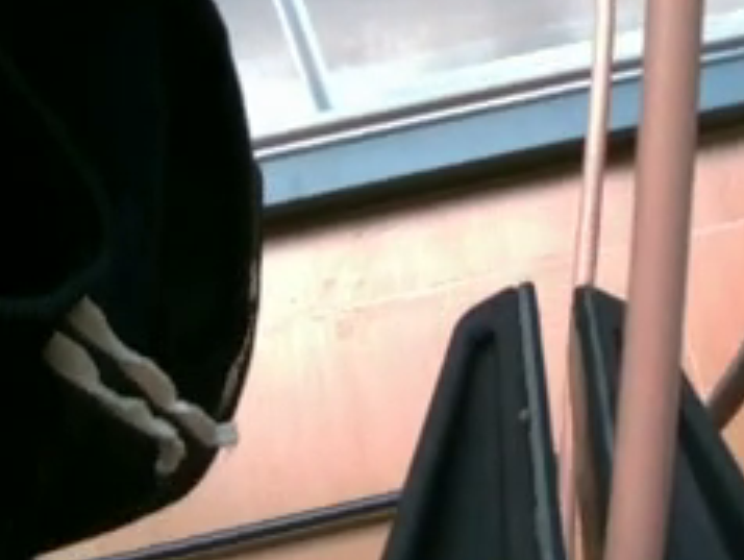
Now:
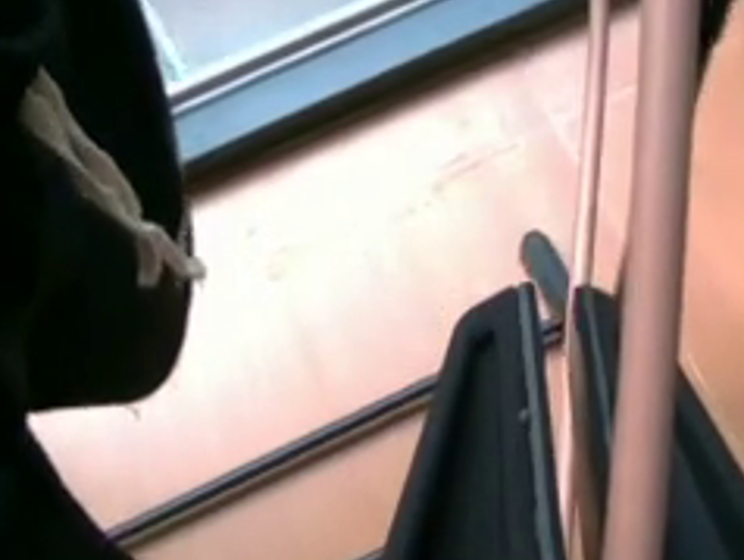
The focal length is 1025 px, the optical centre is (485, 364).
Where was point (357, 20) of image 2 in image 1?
[488, 95]
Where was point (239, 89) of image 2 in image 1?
[346, 141]
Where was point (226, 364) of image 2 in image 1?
[273, 412]
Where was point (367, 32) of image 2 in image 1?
[492, 109]
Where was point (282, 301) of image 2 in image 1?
[344, 361]
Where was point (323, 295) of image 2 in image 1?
[386, 365]
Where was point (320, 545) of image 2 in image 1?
out of view
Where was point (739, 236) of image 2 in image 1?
out of view
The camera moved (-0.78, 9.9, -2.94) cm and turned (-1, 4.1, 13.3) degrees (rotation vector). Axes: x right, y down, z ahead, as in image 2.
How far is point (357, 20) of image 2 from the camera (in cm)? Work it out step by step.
Match in image 1: (488, 95)
Lens distortion: small
Corrected for the turn = (488, 95) rotated by (1, -4.1, -13.3) degrees = (350, 90)
Shift in y = 90 − 20 = 70 px
Pixels from centre = 90 − 364 = -274 px
Depth = (focal length × move down − pixels from centre × move ahead) ÷ shift = (1025 × 9.9 − (-274) × (-2.94)) ÷ 70 = (10147.5 − 805.56) ÷ 70 = 9341.94 ÷ 70 = 133.5 cm
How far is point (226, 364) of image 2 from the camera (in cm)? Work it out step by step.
Match in image 1: (273, 412)
Lens distortion: small
Corrected for the turn = (273, 412) rotated by (1, -4.1, -13.3) degrees = (211, 452)
Shift in y = 452 − 364 = 88 px
Pixels from centre = 452 − 364 = 88 px
Depth = (focal length × move down − pixels from centre × move ahead) ÷ shift = (1025 × 9.9 − 88 × (-2.94)) ÷ 88 = (10147.5 − (-258.72)) ÷ 88 = 10406.22 ÷ 88 = 118.3 cm
